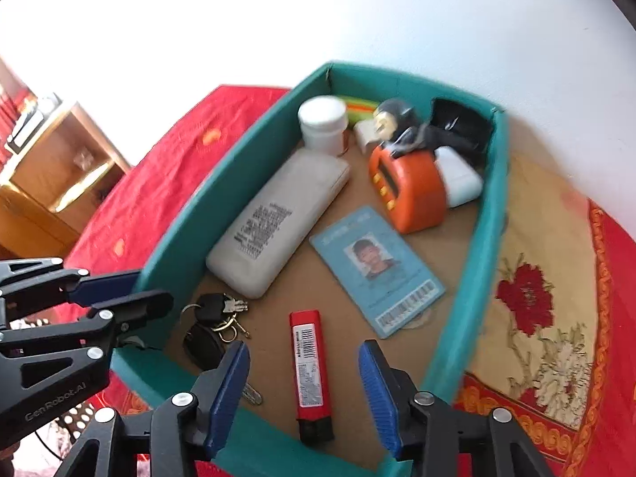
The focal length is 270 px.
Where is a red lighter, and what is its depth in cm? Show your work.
Location: (306, 329)
Edges: (294, 379), (326, 375)
Size in pixels = √((326 - 294)² + (379 - 375)²) = 32 px
Physical size ≈ 2.0 cm
Distance = focal length × physical size / size in pixels = 270 × 2.0 / 32 = 16.9 cm
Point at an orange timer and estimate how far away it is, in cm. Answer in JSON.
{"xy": [407, 182], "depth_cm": 16.6}
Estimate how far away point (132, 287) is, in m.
0.170
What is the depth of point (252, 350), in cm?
18.7
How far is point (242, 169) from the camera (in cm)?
20.8
